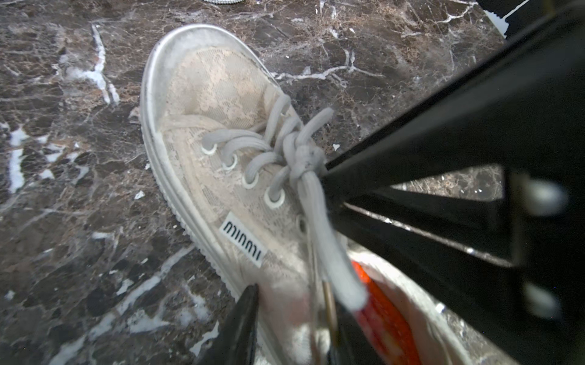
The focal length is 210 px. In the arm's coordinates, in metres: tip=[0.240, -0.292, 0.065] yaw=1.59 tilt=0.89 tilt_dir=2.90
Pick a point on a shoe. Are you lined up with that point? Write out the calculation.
Shoe: at (221, 94)
Spot straight below the gripper: (287, 293)
Offset right in the picture ≈ -0.041 m
Offset up in the picture ≈ 0.106 m
Picture right, in the arm's axes = (cos(yaw), sin(yaw)) = (cos(1.59), sin(1.59)) = (-0.019, 1.000)
Picture up, in the arm's axes = (-sin(yaw), cos(yaw)) = (-1.000, -0.019)
Move = offset right * picture right + offset up * picture up = -0.041 * (-0.019, 1.000) + 0.106 * (-1.000, -0.019) = (-0.105, -0.043) m
New position = tip + move = (0.240, -0.292) + (-0.105, -0.043) = (0.135, -0.335) m
Distance to move = sqrt((-0.105)^2 + (-0.043)^2) = 0.113 m
Lined up (within 0.02 m)? 0.113 >= 0.02, so no
